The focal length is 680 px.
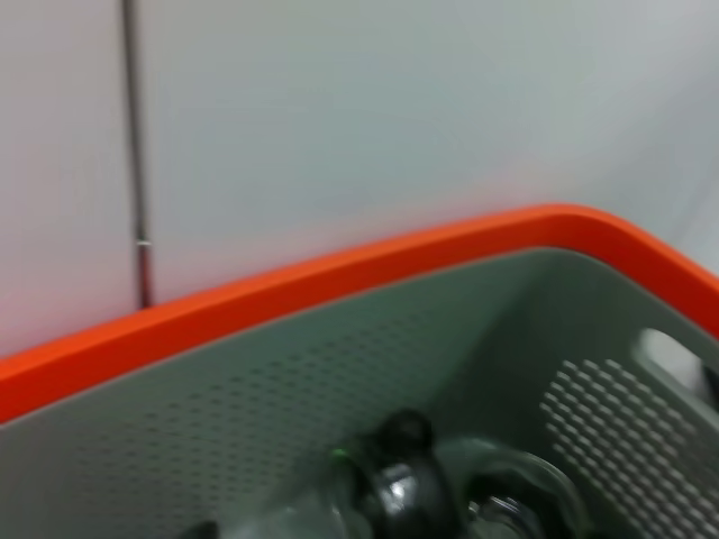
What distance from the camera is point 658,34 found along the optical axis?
1.094 feet

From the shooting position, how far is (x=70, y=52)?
0.644ft

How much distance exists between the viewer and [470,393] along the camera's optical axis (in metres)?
0.445

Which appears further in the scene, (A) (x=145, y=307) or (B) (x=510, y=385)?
(B) (x=510, y=385)

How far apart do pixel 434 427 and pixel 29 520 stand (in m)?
0.247

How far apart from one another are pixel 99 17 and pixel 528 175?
0.231 meters

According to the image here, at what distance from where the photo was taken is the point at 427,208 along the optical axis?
1.081 ft

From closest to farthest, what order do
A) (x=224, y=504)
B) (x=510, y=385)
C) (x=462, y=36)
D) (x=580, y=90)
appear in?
(x=462, y=36) → (x=580, y=90) → (x=224, y=504) → (x=510, y=385)

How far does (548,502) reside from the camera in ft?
1.338

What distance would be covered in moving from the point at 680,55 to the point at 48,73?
305 millimetres

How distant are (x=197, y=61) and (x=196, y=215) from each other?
0.203 ft

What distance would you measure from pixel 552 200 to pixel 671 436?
0.463ft

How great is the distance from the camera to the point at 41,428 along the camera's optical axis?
26.7cm

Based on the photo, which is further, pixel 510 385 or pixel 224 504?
pixel 510 385

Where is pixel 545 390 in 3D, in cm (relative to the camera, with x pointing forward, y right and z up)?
(42.5, 12.0, -7.2)

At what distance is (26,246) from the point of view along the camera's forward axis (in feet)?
0.758

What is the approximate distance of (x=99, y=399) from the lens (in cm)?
27.4

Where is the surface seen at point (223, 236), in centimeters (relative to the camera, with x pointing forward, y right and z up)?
(27.2, -5.1, 1.5)

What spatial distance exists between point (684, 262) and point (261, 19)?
236 mm

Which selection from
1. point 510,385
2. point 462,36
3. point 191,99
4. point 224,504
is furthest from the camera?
point 510,385

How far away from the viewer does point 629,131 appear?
1.246 ft

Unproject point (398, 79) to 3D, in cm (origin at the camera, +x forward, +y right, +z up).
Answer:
(26.5, 1.8, 7.5)

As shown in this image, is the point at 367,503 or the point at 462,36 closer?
the point at 462,36
